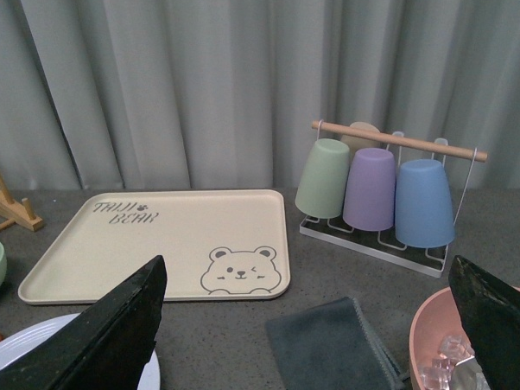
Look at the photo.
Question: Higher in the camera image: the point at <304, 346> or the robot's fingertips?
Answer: The robot's fingertips.

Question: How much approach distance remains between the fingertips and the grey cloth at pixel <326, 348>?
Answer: 17.1 centimeters.

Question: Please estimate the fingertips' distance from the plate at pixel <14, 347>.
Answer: 43.4 centimeters.

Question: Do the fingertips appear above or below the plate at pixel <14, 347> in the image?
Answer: Above.

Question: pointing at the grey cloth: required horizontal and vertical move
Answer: Right: 5.4 centimeters and down: 28.8 centimeters.

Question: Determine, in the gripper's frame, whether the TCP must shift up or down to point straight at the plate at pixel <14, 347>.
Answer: Down.

